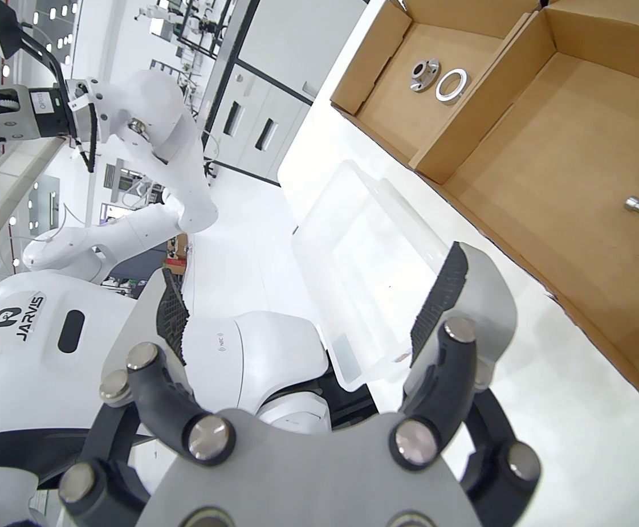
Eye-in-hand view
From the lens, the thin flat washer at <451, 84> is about 406 millimetres away.
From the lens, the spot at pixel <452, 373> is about 69 millimetres away.
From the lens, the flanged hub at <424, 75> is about 434 millimetres away.
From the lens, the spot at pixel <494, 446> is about 69 millimetres away.
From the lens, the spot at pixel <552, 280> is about 270 millimetres away.
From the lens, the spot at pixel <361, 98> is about 564 millimetres away.
